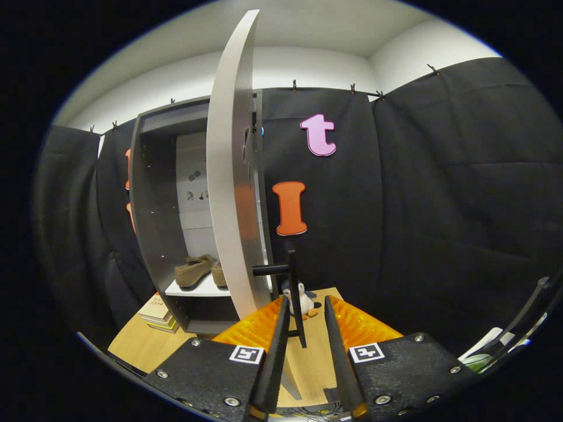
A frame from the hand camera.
### i need the depth for point (277, 164)
Tell me briefly.
Looks like 974 mm.

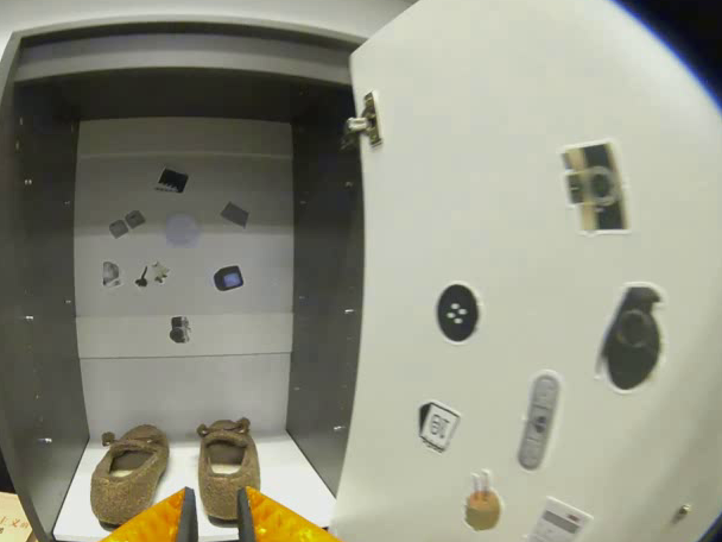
### i need the depth for point (488, 112)
Tell me briefly.
Looks like 221 mm.

